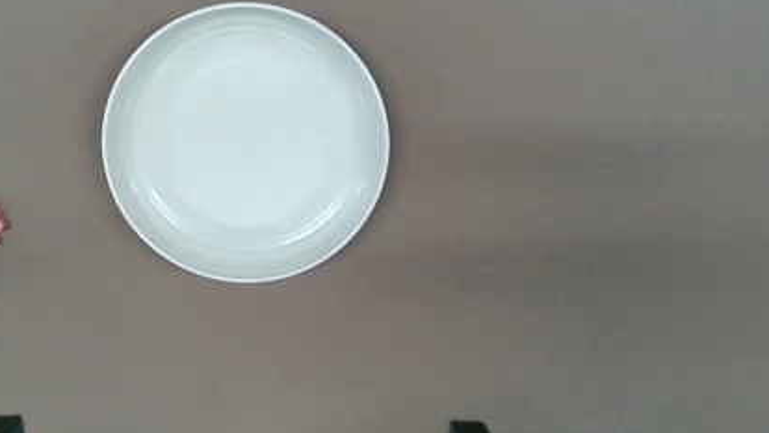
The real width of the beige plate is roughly 7.8 in.
